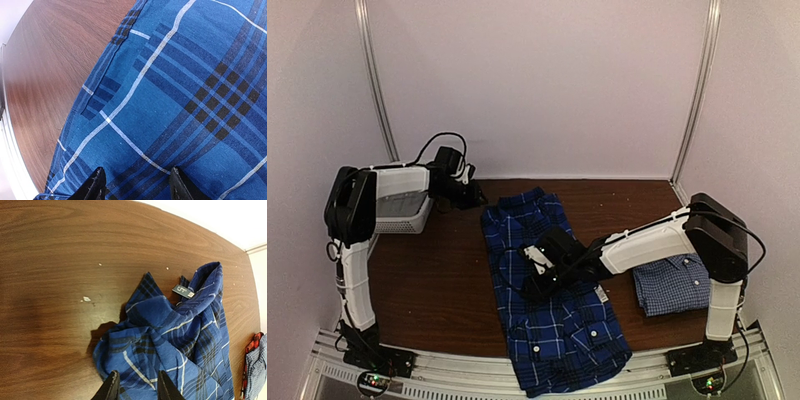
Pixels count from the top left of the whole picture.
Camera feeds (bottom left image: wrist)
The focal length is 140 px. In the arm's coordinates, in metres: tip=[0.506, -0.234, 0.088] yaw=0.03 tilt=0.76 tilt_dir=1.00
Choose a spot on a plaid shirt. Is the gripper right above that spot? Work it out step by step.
Plaid shirt: pixel (179, 341)
Spot straight below the gripper: (113, 361)
Error right in the image ≈ 0.104 m
Error up in the image ≈ 0.017 m
Image right, in the arm's axes = (cos(yaw), sin(yaw)) = (cos(0.03), sin(0.03)) = (1.000, 0.030)
Image up, in the arm's axes = (-sin(yaw), cos(yaw)) = (-0.030, 1.000)
Move = error right × image right + error up × image up = 0.104 × (1.000, 0.030) + 0.017 × (-0.030, 1.000) = (0.103, 0.020) m
Target = tip + move = (0.506, -0.234) + (0.103, 0.020) = (0.609, -0.214) m
Length of the move = √(0.103² + 0.020²) = 0.105 m
Lined up (within 0.02 m)? 0.105 ≥ 0.02, so no
